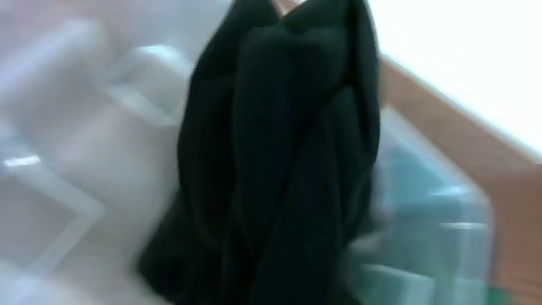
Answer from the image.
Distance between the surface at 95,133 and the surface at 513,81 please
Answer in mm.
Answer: 667 mm.
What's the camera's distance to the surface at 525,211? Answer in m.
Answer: 0.55 m.
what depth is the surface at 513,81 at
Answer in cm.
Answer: 50 cm.
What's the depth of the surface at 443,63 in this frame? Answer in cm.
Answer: 50 cm.
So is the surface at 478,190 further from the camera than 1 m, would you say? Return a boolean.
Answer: False
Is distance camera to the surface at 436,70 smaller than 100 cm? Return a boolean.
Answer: True
